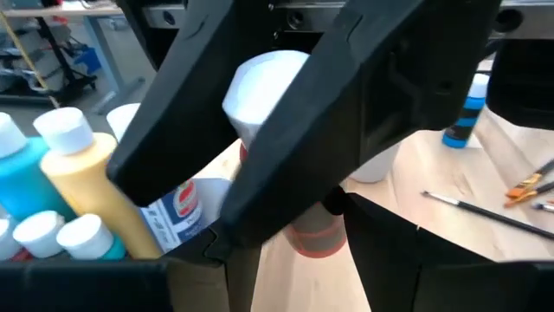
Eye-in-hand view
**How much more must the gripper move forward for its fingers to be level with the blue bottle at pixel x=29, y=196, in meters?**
About 0.082 meters, forward only.

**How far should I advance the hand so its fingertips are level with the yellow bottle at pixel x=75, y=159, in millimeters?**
The yellow bottle at pixel x=75, y=159 is 82 millimeters ahead.

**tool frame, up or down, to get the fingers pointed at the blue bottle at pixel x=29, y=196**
Move down.

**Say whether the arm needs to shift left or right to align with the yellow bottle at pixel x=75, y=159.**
Looks like left.

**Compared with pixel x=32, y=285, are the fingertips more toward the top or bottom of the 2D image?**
The fingertips are closer to the top edge than pixel x=32, y=285.

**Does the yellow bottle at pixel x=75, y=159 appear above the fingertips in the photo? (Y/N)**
Y.

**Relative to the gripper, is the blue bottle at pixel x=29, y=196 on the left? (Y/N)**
Y.

